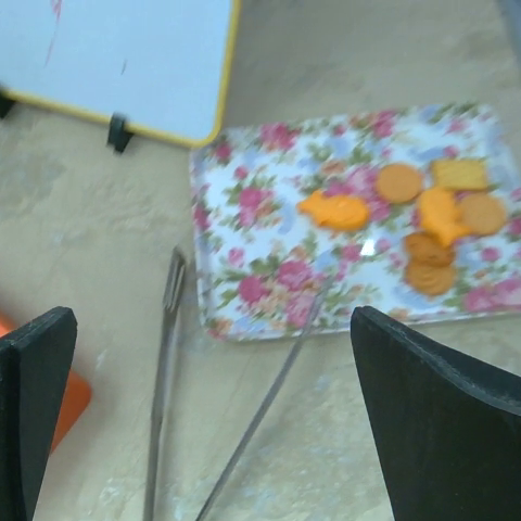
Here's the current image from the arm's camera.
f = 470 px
1. Would the cookies appear on the left or right if this photo were shown mirrored?
left
2. Sweeping sideways from the photo's centre, which direction gets you to the cookies before you hit the edge, left or right?
right
